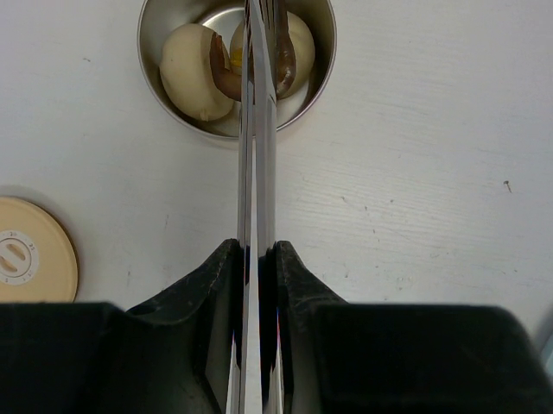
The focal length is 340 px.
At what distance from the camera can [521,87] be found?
255 mm

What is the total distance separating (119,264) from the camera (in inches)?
10.54

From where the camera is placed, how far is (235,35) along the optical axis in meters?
0.228

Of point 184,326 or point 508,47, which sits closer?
point 184,326

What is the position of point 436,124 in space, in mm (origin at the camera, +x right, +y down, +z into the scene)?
(127, -66, 257)

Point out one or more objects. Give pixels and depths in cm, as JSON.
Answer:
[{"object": "wooden lid", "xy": [30, 254], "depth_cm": 25.7}]

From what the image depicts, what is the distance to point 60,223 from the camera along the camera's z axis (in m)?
0.265

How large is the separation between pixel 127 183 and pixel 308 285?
0.215m

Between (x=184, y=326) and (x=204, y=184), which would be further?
(x=204, y=184)

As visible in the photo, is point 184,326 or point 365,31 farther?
point 365,31

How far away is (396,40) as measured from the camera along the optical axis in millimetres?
255

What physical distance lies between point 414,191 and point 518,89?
11.0 centimetres

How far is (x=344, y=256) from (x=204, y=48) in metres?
0.176

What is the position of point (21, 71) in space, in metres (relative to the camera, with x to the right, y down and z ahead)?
(-0.194, -0.109, 0.262)

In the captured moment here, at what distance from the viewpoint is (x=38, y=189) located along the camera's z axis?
26.6 centimetres

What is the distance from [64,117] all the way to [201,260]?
15.5cm

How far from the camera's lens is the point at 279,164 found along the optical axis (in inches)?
10.28

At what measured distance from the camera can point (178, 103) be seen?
0.676 ft
